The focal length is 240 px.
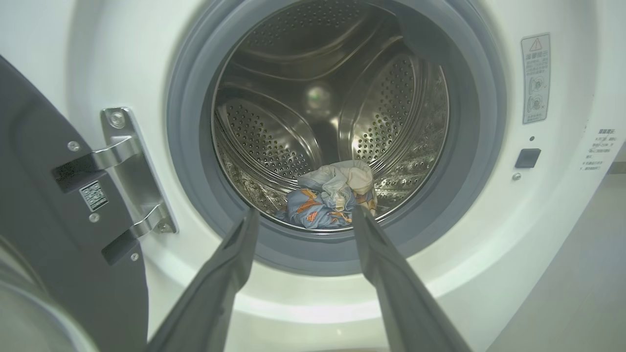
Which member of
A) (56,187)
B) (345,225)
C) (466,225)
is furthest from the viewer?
(345,225)

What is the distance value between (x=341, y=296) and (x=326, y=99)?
406 mm

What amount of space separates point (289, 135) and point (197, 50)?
0.383 m

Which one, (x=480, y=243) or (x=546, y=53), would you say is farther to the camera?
(x=480, y=243)

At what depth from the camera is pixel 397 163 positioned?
593 millimetres

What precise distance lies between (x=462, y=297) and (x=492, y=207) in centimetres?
14.1

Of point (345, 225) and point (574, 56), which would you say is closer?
point (574, 56)

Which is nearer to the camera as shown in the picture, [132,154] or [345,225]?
[132,154]

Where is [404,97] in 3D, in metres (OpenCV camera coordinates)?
(0.204, -0.167, 0.538)

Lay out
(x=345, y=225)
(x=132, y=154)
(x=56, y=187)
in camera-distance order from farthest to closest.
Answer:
(x=345, y=225)
(x=132, y=154)
(x=56, y=187)

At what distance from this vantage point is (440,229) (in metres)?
0.279

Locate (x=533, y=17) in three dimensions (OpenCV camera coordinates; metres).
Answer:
(0.171, -0.120, 0.176)

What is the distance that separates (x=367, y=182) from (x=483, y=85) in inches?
9.93

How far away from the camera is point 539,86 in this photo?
203mm

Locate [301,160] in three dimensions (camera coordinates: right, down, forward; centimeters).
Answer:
(-3.0, -2.5, 57.9)

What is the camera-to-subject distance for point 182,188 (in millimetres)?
234

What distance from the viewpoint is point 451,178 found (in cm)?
26.5

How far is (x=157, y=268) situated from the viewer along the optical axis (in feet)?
0.878

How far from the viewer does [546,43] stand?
18.6cm

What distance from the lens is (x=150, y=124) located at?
0.202 meters

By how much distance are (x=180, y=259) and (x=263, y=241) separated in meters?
0.099

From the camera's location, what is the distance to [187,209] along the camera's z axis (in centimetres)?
24.7

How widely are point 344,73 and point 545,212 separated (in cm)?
41.0
